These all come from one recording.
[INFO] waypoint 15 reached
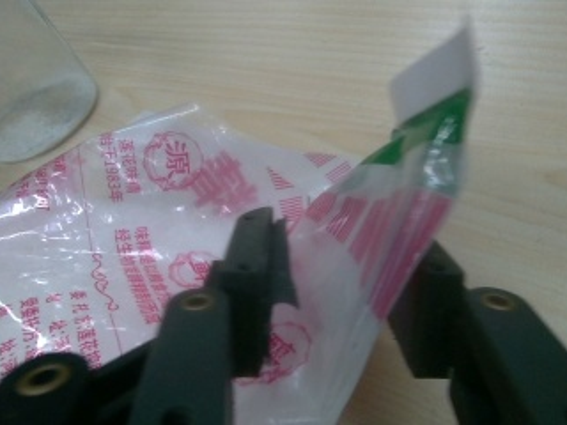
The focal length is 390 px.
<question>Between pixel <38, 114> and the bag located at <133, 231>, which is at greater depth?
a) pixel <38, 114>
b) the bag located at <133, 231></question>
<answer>a) pixel <38, 114></answer>
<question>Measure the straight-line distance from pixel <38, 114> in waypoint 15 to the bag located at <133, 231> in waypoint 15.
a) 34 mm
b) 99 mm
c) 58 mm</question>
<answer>b) 99 mm</answer>
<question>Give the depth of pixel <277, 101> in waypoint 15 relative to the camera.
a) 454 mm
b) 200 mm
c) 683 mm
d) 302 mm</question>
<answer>b) 200 mm</answer>
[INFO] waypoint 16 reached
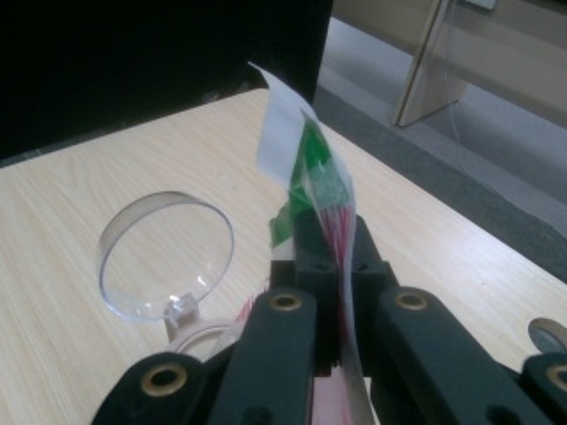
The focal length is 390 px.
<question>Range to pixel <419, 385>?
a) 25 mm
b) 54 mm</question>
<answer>b) 54 mm</answer>
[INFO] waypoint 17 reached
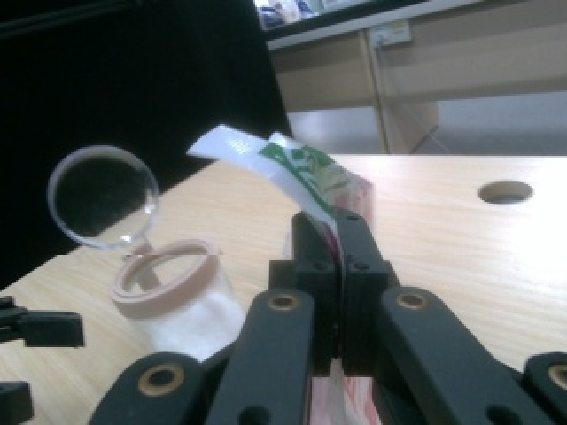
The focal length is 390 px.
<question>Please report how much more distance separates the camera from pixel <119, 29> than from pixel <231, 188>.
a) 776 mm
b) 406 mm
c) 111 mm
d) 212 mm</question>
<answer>b) 406 mm</answer>
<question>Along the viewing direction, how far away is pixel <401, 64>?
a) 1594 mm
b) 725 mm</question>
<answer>a) 1594 mm</answer>
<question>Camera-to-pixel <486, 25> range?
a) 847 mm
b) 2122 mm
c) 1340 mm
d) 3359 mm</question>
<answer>c) 1340 mm</answer>
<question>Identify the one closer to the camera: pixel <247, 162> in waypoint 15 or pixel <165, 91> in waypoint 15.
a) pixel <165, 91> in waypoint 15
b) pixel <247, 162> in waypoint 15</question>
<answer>b) pixel <247, 162> in waypoint 15</answer>
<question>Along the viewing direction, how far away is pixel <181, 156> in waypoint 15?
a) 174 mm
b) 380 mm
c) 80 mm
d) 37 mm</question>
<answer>a) 174 mm</answer>
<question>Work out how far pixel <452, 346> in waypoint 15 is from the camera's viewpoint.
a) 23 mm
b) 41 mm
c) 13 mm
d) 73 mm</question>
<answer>d) 73 mm</answer>
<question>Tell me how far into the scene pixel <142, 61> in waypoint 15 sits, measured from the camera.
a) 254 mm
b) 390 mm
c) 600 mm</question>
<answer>a) 254 mm</answer>
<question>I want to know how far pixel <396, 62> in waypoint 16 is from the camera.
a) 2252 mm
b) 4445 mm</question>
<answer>a) 2252 mm</answer>
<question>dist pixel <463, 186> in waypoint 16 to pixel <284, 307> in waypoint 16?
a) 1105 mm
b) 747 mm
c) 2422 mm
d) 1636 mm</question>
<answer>d) 1636 mm</answer>
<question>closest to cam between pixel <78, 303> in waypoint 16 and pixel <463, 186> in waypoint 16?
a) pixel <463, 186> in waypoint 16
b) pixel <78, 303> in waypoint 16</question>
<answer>b) pixel <78, 303> in waypoint 16</answer>
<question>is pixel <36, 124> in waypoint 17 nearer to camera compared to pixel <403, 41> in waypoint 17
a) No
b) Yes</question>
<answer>b) Yes</answer>
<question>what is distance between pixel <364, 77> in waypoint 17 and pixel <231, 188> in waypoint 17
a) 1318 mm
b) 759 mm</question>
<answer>a) 1318 mm</answer>
